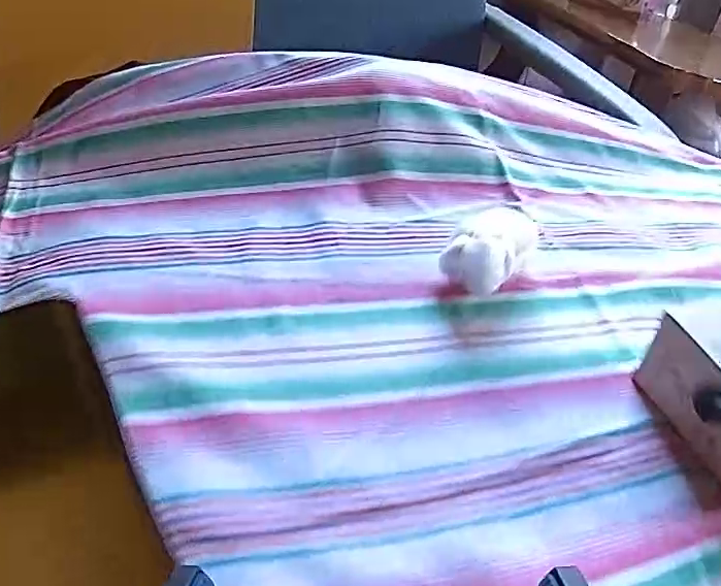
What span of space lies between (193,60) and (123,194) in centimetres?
16.0

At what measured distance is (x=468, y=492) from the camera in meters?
0.251

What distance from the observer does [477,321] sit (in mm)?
339

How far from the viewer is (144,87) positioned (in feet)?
1.485

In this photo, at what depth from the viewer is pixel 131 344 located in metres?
0.285

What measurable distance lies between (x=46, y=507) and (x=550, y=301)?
28.9 cm

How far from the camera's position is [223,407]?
0.266 metres

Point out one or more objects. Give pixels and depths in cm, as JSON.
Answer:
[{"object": "wooden side table", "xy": [656, 47], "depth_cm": 94.9}]

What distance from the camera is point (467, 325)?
13.22 inches

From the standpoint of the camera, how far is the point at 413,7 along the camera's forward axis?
2.980ft

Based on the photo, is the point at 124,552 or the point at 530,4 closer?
the point at 124,552

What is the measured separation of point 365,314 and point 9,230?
225 millimetres

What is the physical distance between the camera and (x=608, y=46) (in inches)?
37.51

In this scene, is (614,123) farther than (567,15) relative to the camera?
No

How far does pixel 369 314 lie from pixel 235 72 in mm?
246

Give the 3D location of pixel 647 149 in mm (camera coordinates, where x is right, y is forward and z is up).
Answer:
(276, 565, 150)

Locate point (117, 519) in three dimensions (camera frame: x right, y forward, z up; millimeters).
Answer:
(-93, 214, -82)

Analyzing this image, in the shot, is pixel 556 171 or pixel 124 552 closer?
pixel 124 552
